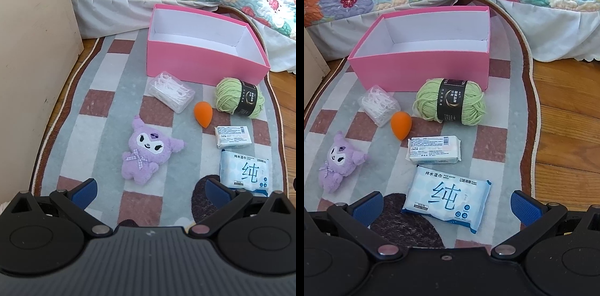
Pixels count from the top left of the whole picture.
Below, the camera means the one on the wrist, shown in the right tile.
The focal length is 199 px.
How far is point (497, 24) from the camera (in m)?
0.430
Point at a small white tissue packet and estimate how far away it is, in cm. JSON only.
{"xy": [434, 149], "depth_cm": 32.7}
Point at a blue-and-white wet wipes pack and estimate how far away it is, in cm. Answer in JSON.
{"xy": [447, 197], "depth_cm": 27.9}
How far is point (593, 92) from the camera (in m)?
0.390
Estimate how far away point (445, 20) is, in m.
0.439
